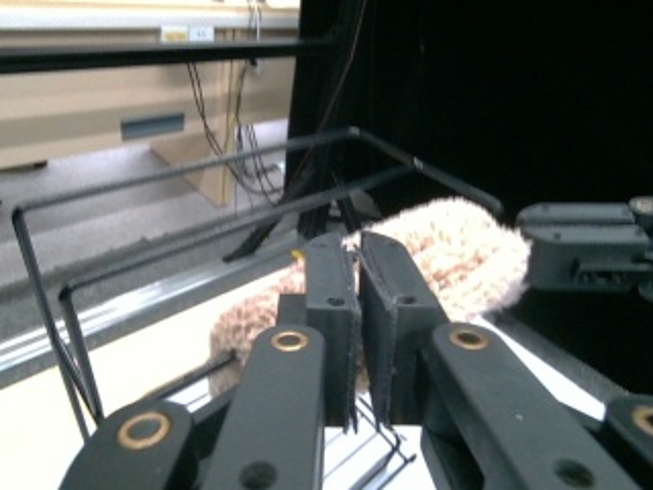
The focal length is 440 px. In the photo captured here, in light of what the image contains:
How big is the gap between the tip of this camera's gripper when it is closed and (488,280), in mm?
80

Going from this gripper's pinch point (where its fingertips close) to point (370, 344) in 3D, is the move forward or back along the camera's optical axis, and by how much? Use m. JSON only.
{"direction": "back", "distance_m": 0.022}

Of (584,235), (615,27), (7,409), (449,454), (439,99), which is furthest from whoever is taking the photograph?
(439,99)

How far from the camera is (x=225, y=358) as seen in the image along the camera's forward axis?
125 mm

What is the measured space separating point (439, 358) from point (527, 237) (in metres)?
0.119

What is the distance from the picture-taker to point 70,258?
4.427ft

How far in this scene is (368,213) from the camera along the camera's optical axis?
1556 mm

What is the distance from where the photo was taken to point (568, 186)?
3.642 ft

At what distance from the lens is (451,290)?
16.2 cm

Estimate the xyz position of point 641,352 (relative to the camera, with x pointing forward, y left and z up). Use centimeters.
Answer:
(104.9, -72.5, -24.7)

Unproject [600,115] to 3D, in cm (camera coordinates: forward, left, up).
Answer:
(101.6, -61.3, 29.0)

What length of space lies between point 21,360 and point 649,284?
4.160 ft

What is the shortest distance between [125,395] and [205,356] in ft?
0.280

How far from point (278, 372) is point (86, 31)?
1.287m

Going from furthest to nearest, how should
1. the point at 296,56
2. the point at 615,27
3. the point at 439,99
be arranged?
the point at 439,99, the point at 296,56, the point at 615,27

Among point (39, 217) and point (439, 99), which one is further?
point (39, 217)

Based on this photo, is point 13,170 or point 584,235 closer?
point 584,235

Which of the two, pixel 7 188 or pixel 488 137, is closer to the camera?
pixel 488 137

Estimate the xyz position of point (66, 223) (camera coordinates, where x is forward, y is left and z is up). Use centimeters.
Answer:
(147.8, 89.7, 7.4)

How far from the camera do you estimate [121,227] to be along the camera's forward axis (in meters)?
1.515

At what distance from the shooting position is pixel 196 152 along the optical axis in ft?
5.564

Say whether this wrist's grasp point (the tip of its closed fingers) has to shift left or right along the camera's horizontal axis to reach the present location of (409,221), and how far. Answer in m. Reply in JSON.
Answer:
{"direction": "right", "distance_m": 0.028}

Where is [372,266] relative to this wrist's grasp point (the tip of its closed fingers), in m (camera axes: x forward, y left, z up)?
(-0.019, -0.006, 0.003)

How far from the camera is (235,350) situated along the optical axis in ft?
0.415

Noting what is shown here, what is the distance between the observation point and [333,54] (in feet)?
4.200

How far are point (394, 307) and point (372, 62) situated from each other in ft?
4.496

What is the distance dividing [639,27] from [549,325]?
714 mm
